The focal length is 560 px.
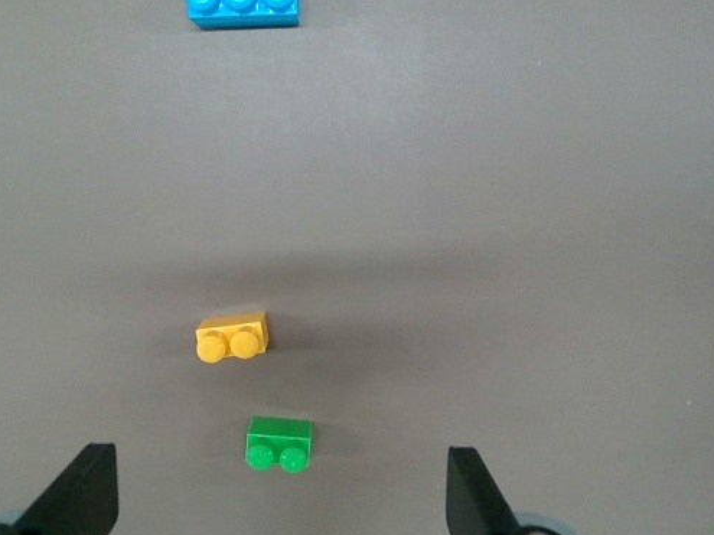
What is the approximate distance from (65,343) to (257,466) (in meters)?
0.230

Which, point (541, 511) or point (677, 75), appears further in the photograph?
point (541, 511)

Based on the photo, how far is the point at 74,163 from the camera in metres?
0.512

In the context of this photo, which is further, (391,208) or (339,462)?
(339,462)

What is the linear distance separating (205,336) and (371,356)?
0.551 ft

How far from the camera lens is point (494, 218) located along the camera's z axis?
55.1cm

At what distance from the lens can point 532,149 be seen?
21.21 inches

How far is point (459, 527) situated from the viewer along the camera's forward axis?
138mm

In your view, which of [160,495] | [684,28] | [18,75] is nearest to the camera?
[18,75]

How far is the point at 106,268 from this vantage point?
536 mm

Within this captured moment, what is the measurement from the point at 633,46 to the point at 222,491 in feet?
1.974

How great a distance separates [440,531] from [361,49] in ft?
1.667

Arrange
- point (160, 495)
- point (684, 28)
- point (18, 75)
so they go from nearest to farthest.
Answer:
point (18, 75) < point (684, 28) < point (160, 495)

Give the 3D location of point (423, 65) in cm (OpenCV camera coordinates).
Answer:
(6.1, -18.7, 51.5)

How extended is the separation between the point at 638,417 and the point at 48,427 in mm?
618

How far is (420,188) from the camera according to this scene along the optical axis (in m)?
0.539

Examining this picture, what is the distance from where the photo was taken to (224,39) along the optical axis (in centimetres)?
49.7

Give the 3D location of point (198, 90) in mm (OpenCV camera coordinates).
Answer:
(-148, -165, 506)

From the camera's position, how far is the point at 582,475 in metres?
0.619

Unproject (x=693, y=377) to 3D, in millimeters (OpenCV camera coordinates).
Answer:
(346, 113, 601)

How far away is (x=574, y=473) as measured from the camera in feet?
2.027

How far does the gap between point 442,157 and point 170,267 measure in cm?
28.4

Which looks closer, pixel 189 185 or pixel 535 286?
pixel 189 185
